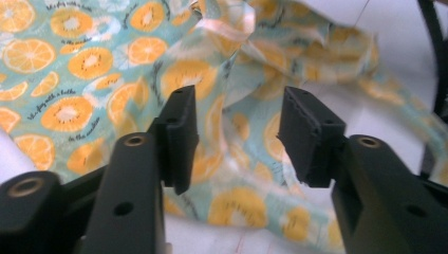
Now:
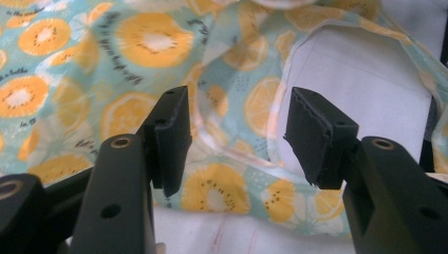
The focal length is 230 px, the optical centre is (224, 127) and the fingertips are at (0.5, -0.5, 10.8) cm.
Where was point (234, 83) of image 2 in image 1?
[255, 111]
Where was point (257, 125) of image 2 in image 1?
[274, 150]
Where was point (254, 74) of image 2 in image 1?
[273, 104]
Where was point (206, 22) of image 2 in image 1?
[230, 61]
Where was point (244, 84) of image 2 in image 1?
[264, 112]
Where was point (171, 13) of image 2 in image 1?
[205, 59]
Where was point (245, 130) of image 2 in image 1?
[264, 154]
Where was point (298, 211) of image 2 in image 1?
[311, 235]
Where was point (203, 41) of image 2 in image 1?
[226, 75]
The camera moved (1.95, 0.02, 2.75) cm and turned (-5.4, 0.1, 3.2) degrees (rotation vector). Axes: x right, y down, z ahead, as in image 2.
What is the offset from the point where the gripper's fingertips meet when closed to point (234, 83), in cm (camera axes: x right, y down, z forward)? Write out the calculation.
In image 1: (255, 111)
Lens distortion: small
Corrected for the turn = (255, 111) rotated by (5.4, -0.1, -3.2) degrees = (253, 87)
Parallax in x = 253 - 234 = 19 px
Pixels from centre = 253 - 224 = 29 px
Depth = (focal length * move right - pixels from centre * move ahead) / parallax = (230 * 1.95 - 29 * 2.75) / 19 = (448.5 - 79.75) / 19 = 368.75 / 19 = 19.4 cm
Right of the camera = (x - centre x) * depth / focal length = (234 - 224) * 19.4 / 230 = 0.8 cm
Down from the camera = (y - centre y) * depth / focal length = (83 - 127) * 19.4 / 230 = -3.7 cm
From the fingertips = (right, down, depth) - fingertips = (0.8, -3.7, 19.4) - (0.5, -0.5, 10.8) = (0.3, -3.2, 8.6) cm
If I closed now, would that point be between the fingertips? no
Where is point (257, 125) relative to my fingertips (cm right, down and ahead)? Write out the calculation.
In image 1: (274, 150)
Lens distortion: small
Corrected for the turn = (274, 150) rotated by (5.4, -0.1, -3.2) degrees = (274, 125)
Parallax in x = 274 - 257 = 17 px
Pixels from centre = 274 - 224 = 50 px
Depth = (focal length * move right - pixels from centre * move ahead) / parallax = (230 * 1.95 - 50 * 2.75) / 17 = (448.5 - 137.5) / 17 = 311 / 17 = 18.3 cm
Right of the camera = (x - centre x) * depth / focal length = (257 - 224) * 18.3 / 230 = 2.6 cm
Down from the camera = (y - centre y) * depth / focal length = (125 - 127) * 18.3 / 230 = -0.2 cm
From the fingertips = (right, down, depth) - fingertips = (2.6, -0.2, 18.3) - (0.5, -0.5, 10.8) = (2.1, 0.3, 7.5) cm
If I closed now, would that point be between the fingertips? no
